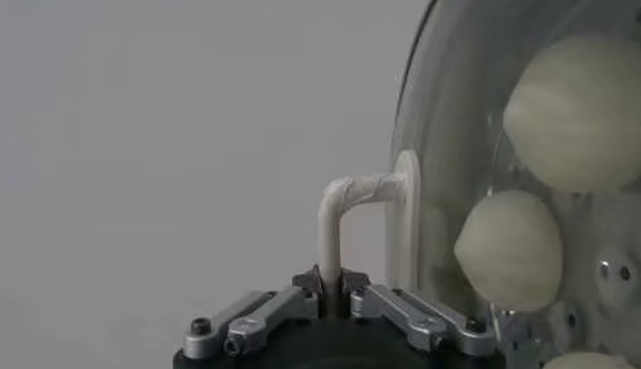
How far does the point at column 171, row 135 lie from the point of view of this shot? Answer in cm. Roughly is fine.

48

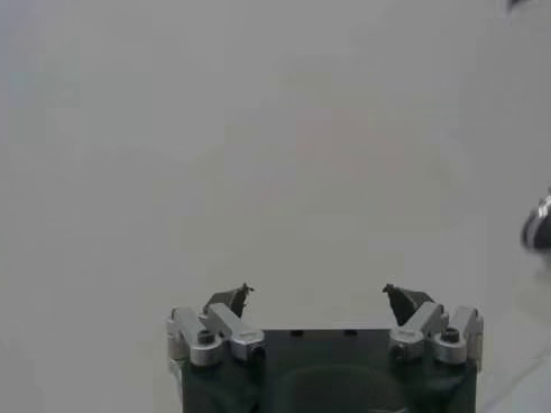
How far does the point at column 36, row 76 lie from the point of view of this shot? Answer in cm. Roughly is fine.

59

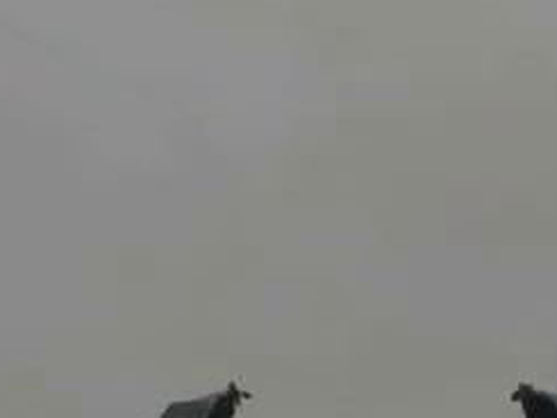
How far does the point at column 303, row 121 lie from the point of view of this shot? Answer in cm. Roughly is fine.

68

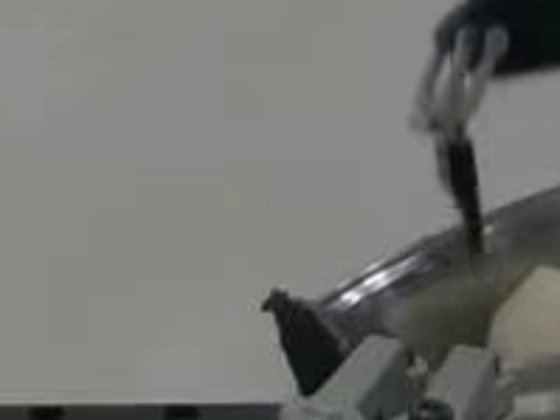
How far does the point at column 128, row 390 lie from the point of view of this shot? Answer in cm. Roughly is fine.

69

